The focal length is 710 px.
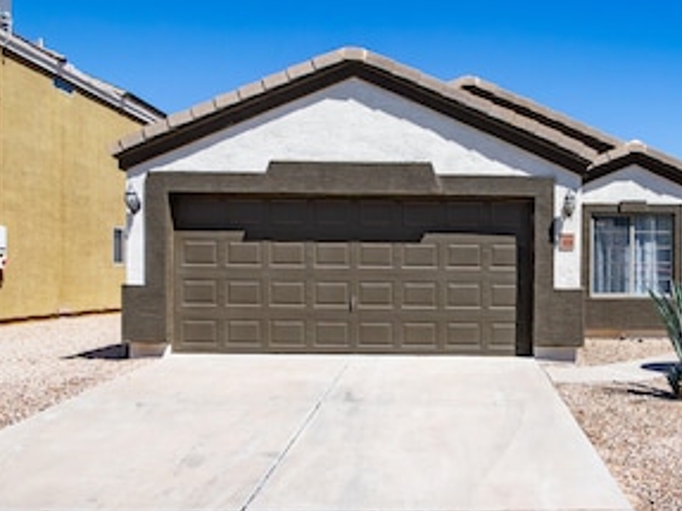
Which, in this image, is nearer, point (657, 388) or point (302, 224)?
point (657, 388)

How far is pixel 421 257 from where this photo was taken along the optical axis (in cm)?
1123

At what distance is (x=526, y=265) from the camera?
432 inches

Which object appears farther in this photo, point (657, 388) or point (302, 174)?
point (302, 174)

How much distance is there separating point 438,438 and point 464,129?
20.1 ft

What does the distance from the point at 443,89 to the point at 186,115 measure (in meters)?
3.99

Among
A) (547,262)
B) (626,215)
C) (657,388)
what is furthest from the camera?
(626,215)

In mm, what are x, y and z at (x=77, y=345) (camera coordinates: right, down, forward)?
(-4716, 1710, 14185)

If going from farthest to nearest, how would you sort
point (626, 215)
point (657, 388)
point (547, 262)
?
point (626, 215), point (547, 262), point (657, 388)

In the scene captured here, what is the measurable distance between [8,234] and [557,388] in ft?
49.7

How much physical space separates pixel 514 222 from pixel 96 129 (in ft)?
52.0

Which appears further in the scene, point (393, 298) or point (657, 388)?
point (393, 298)

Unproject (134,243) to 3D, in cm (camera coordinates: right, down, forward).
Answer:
(-310, -16, 1189)

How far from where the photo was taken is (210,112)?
1159cm

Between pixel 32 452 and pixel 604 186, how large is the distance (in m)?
11.8

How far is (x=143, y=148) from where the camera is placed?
11.9 meters

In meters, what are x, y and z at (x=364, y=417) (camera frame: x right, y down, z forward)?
(0.28, 1.69, 7.36)

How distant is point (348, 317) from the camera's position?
1134 centimetres

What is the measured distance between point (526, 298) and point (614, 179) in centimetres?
507

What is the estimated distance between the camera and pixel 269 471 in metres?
5.80

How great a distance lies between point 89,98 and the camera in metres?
22.9

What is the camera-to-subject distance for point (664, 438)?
616 centimetres

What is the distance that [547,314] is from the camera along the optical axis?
35.1ft
